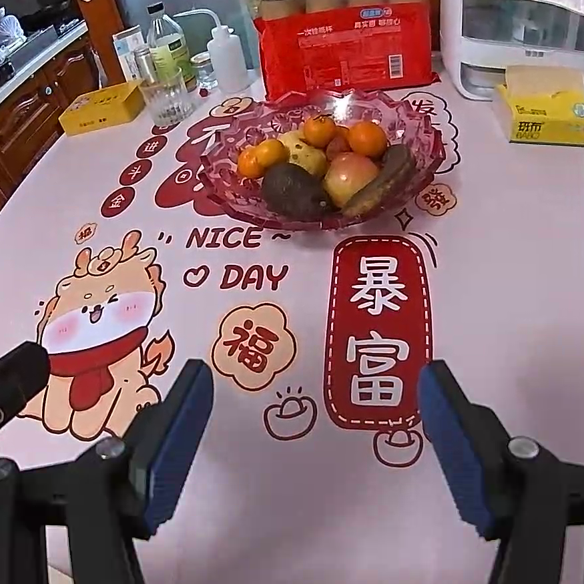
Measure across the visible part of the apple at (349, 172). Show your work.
True span ≈ 5.7 cm
Opposite edges: (327, 192), (366, 157)
Span in the image = √((366 − 327)² + (192 − 157)²) = 52 px
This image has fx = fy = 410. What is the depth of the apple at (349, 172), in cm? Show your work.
Distance from the camera = focal length × true span / span in the image = 410 × 5.7 / 52 = 44.9 cm
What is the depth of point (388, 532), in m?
0.25
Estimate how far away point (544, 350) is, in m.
0.33
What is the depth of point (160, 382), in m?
0.36
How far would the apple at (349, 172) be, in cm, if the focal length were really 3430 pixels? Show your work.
Distance from the camera = focal length × true span / span in the image = 3430 × 5.7 / 52 = 376.0 cm
